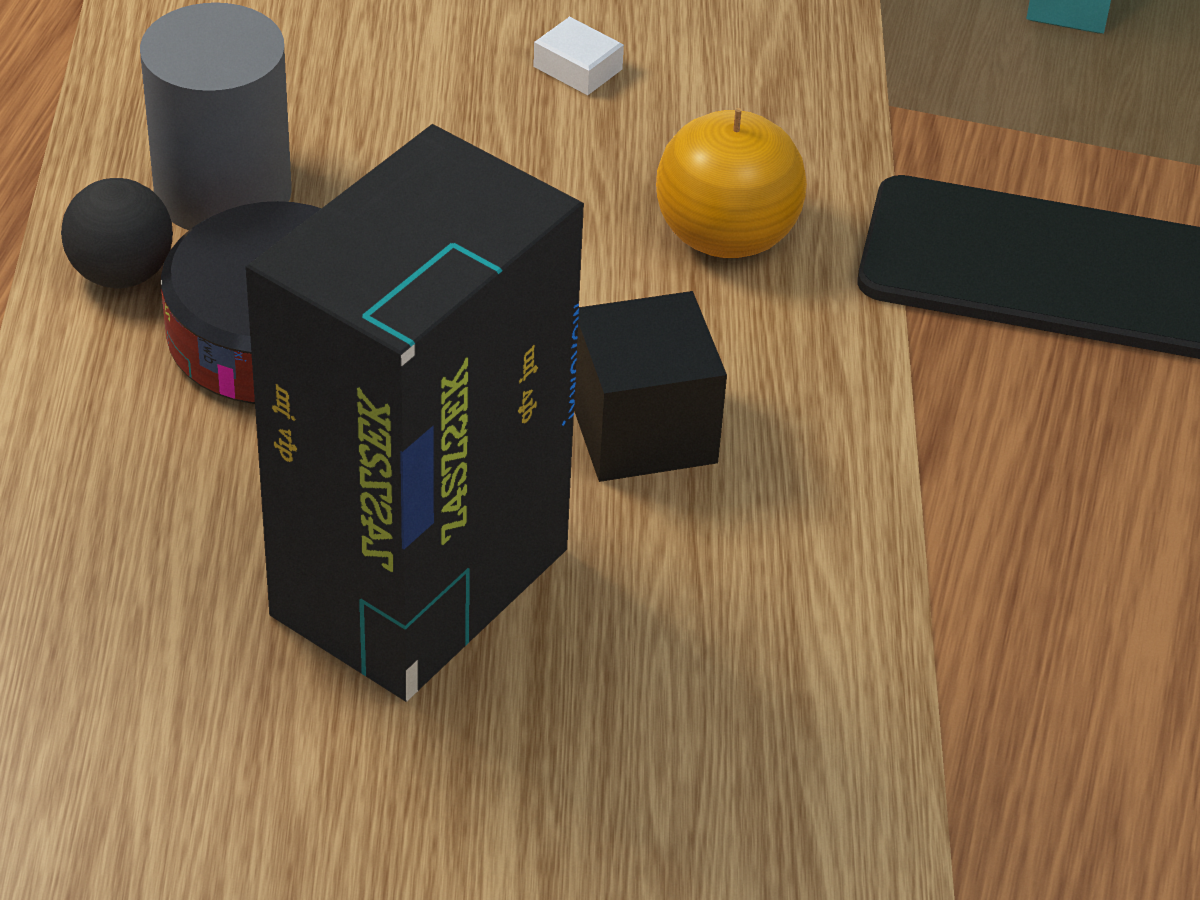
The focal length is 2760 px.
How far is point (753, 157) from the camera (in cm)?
107.5
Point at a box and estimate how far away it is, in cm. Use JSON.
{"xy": [416, 405], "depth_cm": 85.0}
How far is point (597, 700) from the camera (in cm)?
94.9
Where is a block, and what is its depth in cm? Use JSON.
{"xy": [648, 386], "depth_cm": 99.2}
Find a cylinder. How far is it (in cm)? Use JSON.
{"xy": [216, 110], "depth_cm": 106.4}
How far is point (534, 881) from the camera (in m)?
0.895
